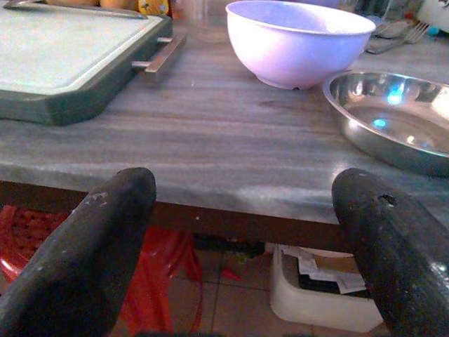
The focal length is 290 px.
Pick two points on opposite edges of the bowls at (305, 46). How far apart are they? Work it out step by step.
Real size ≈ 11.7 cm
Endpoints: (229, 38), (360, 53)
Apparent size = sqrt((360 - 229)^2 + (53 - 38)^2) = 132 px
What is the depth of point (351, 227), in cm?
8.8
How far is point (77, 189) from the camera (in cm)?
17.8
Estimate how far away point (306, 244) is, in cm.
18.7
